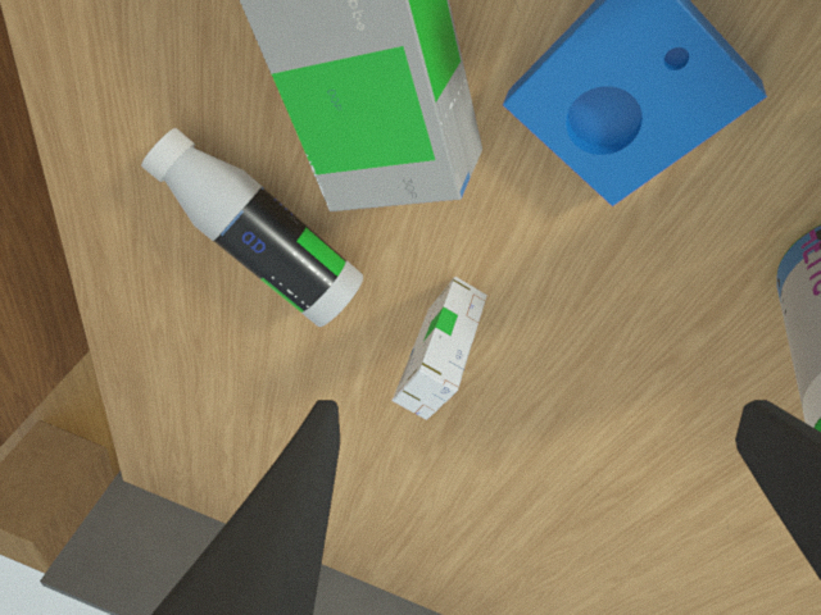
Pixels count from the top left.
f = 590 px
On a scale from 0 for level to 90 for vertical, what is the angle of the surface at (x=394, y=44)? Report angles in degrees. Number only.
0
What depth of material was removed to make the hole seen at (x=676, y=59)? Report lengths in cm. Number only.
0.5
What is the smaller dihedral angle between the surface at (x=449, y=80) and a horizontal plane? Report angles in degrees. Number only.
90
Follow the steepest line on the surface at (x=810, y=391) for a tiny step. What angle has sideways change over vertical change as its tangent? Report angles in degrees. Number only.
0
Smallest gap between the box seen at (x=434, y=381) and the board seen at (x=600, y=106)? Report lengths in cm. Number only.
10.7
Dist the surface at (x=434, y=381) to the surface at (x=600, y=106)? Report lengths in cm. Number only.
15.9
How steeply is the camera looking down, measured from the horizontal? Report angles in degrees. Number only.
43
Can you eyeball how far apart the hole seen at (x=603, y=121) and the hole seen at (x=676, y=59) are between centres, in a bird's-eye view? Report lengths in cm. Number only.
3.7
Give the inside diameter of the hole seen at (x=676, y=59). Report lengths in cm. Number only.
0.9
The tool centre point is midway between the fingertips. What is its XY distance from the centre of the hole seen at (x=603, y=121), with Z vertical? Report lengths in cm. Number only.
1.9
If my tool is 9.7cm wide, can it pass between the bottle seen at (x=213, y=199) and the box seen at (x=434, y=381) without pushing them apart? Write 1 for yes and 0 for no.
0
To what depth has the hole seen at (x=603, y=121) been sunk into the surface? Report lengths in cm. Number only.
0.9
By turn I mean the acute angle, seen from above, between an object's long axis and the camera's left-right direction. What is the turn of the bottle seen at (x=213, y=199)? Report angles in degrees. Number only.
42
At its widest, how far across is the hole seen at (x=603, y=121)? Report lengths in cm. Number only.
3.2
